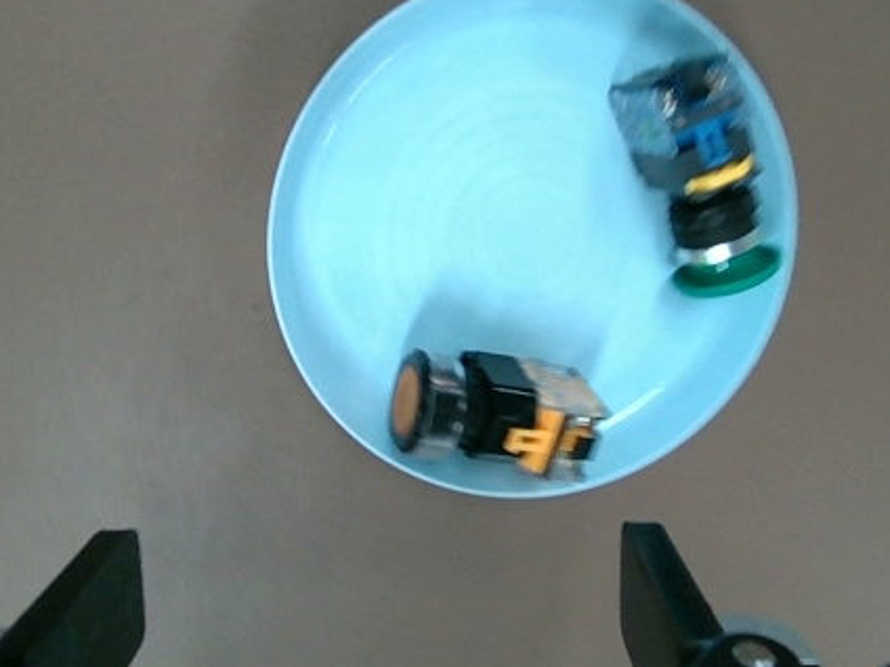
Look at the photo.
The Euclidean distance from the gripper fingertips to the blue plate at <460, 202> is 6 in.
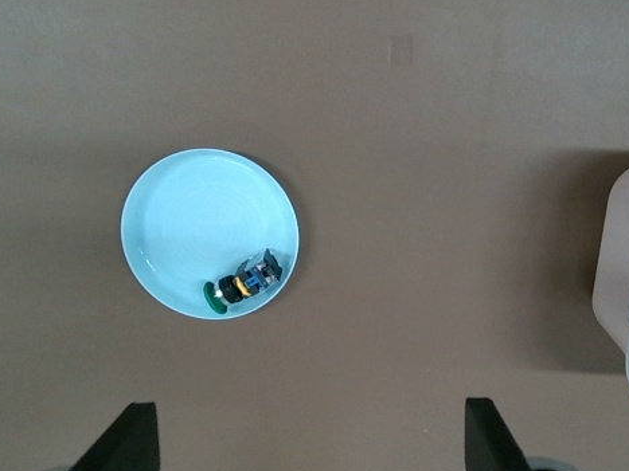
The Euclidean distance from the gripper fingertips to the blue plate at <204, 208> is 16 in.
